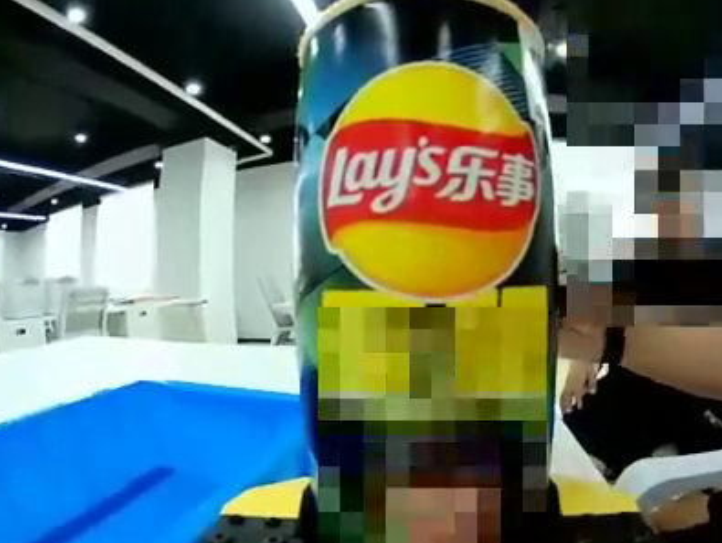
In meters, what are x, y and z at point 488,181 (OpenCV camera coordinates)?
(0.022, -0.016, 0.063)

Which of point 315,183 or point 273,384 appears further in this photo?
point 273,384

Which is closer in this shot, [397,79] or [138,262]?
[397,79]

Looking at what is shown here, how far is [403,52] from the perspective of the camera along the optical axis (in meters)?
0.065

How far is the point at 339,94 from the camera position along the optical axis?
0.229 feet

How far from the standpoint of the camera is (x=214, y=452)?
0.231 metres

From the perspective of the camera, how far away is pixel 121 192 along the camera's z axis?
4.855 meters

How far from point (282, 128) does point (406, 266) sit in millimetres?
4764

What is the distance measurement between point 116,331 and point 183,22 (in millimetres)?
2383

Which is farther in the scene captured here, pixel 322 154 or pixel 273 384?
pixel 273 384

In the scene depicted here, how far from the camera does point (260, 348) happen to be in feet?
2.608

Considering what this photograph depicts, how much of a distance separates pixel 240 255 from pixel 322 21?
524.5cm

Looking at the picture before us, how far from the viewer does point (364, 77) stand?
6.7 centimetres

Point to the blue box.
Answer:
(70, 494)

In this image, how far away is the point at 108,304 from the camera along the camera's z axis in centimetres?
240.9

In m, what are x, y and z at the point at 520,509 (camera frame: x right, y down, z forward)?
(0.031, 0.049, 0.063)

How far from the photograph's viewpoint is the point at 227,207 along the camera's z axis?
428.3cm

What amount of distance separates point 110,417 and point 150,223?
520.3cm
